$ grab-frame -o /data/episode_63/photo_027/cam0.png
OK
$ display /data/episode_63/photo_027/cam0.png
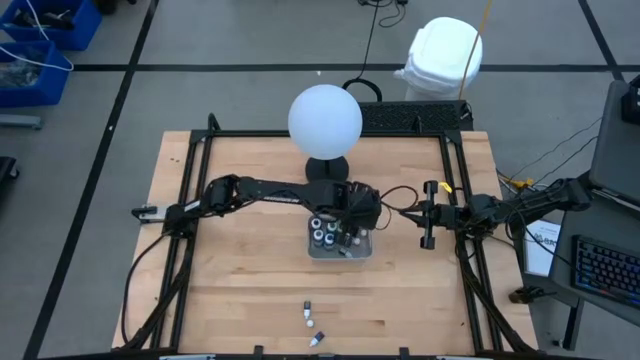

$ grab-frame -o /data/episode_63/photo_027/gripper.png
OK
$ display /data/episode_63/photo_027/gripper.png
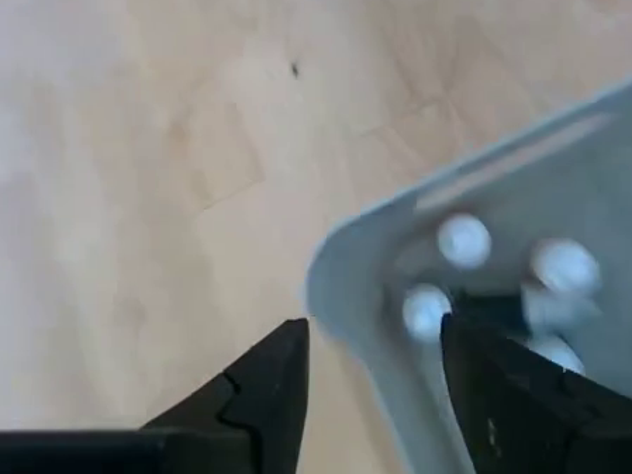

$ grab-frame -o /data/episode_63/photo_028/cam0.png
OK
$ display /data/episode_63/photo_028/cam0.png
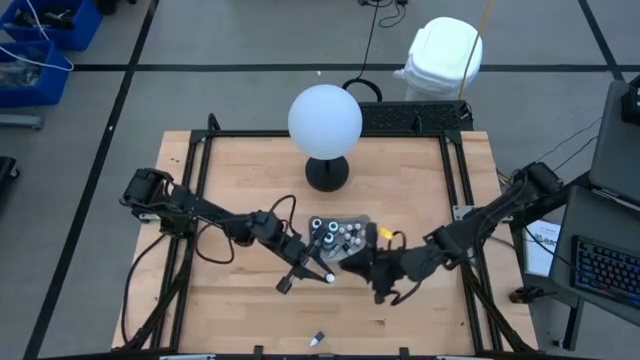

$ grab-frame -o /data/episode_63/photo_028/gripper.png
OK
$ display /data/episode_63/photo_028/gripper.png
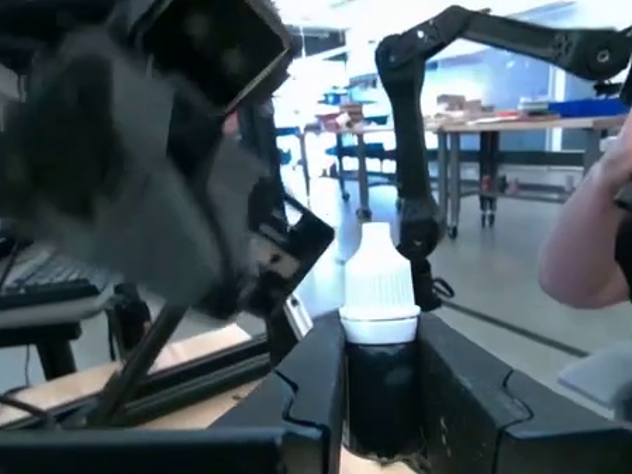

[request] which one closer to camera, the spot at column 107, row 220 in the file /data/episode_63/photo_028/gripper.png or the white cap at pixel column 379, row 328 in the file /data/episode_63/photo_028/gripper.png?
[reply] white cap at pixel column 379, row 328 in the file /data/episode_63/photo_028/gripper.png
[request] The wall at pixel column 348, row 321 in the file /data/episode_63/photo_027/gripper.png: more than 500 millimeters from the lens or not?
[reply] no
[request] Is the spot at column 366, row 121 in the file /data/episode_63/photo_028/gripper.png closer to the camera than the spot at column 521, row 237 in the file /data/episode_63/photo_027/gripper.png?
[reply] no
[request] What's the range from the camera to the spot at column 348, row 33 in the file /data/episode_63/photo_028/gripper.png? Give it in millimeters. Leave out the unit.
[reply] 4595
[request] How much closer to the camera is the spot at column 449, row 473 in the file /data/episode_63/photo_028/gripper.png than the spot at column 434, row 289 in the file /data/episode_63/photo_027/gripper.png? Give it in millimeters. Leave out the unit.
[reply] 103
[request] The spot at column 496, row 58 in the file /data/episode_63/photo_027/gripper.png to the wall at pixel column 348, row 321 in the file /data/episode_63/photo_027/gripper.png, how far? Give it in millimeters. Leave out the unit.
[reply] 125
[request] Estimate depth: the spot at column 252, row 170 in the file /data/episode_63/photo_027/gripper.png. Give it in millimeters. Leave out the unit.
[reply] 221
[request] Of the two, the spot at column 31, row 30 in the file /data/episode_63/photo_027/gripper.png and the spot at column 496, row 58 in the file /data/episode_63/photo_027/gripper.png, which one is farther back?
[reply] spot at column 31, row 30 in the file /data/episode_63/photo_027/gripper.png
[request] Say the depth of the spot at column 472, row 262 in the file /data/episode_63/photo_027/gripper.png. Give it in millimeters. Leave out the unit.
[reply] 170
